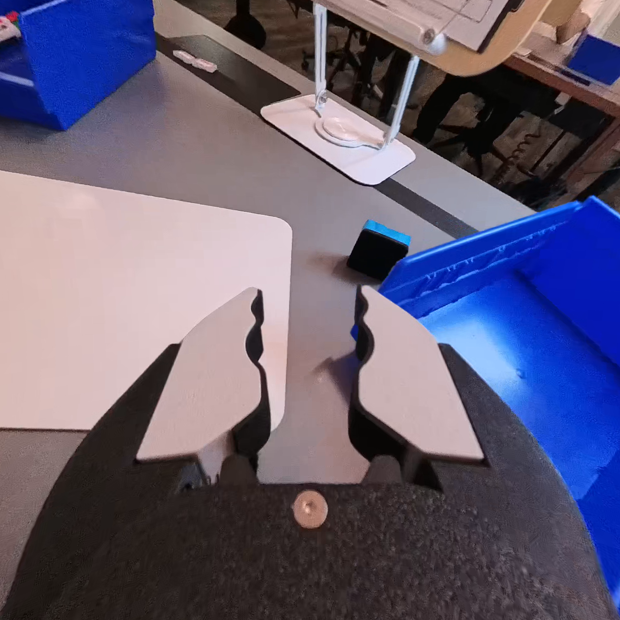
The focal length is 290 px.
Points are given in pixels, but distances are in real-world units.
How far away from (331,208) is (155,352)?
25.7 cm

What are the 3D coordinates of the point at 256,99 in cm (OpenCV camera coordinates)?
(-8.8, -34.8, 47.2)

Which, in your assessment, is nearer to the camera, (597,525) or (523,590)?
(523,590)

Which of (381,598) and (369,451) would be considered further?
(369,451)

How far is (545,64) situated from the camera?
43.95 inches

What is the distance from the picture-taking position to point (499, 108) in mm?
1564

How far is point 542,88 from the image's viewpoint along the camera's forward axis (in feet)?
3.909

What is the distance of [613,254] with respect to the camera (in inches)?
11.45

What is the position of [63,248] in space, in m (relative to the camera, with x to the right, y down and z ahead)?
(-0.215, -0.053, 0.249)

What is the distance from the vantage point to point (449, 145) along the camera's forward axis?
83.90 inches

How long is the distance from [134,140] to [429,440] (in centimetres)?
44.1

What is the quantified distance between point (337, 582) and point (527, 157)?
334.8 centimetres

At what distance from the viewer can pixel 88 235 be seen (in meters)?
0.262

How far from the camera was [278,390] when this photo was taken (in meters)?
0.224

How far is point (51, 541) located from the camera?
0.161ft

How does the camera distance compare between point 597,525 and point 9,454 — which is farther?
point 597,525

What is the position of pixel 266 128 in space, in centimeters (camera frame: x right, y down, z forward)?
(-6.5, -27.3, 43.0)

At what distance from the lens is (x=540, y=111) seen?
1193 millimetres

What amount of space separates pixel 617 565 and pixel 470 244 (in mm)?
213

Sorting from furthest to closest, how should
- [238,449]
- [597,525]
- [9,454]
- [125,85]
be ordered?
[125,85] > [597,525] > [9,454] > [238,449]

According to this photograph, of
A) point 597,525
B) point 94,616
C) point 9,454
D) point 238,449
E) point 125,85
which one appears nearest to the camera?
point 94,616

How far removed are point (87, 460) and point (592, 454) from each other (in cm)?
35.9

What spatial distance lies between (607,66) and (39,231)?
1868mm
